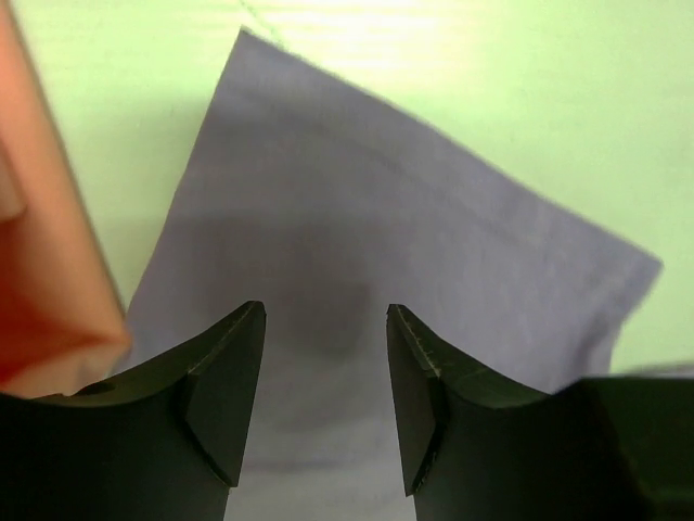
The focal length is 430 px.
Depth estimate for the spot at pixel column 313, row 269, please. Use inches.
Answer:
6.7 inches from the camera.
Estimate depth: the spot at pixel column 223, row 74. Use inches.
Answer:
It's about 5.5 inches away.
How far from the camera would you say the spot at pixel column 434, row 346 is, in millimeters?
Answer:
Looks like 101 millimeters.
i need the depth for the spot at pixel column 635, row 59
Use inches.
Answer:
I'd estimate 6.0 inches.
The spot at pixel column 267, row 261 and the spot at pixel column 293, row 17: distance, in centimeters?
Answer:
They're about 8.5 centimeters apart.
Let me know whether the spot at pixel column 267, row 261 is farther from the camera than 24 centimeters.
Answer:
No
